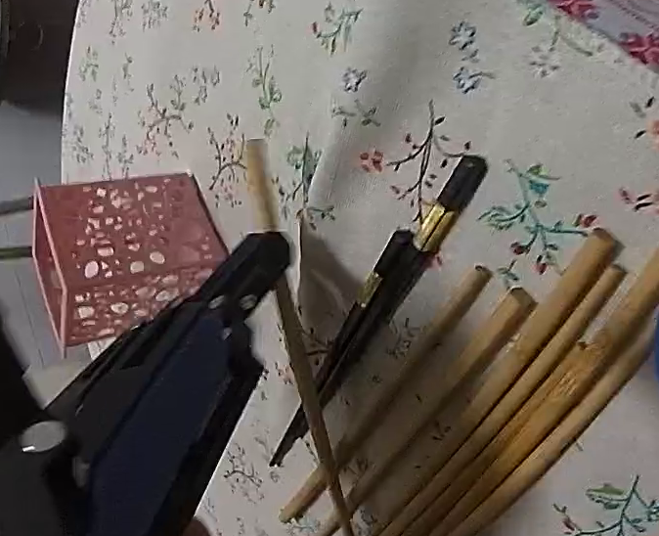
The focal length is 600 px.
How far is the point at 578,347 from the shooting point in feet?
0.59

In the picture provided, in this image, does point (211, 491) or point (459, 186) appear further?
point (211, 491)

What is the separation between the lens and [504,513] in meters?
0.22

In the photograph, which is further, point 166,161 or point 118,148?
point 118,148

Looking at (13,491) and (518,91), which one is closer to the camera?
(13,491)

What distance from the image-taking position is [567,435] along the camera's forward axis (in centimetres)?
18.6

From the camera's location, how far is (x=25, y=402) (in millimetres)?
176

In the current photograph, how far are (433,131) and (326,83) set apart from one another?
0.06m

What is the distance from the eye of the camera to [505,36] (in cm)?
17.3

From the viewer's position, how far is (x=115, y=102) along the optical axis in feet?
1.50

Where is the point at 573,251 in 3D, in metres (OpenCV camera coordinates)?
(0.074, -0.003, 0.174)

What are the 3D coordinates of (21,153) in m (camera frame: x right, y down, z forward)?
(-0.613, -0.192, 1.062)

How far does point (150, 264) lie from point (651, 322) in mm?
252

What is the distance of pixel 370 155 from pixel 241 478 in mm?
273

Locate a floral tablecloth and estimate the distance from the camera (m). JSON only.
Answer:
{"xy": [276, 53], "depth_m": 0.277}

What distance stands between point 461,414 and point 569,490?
51 mm

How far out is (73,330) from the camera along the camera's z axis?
32.3cm

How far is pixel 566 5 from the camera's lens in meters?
0.16
